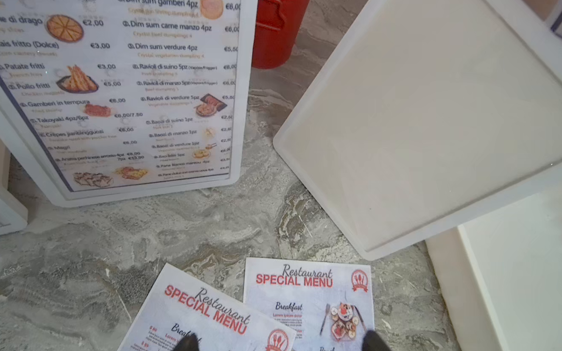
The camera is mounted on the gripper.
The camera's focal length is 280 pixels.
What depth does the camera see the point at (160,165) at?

Approximately 247 mm.

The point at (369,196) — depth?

Close to 267 mm.

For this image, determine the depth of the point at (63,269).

Around 242 mm.

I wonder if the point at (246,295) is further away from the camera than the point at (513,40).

yes

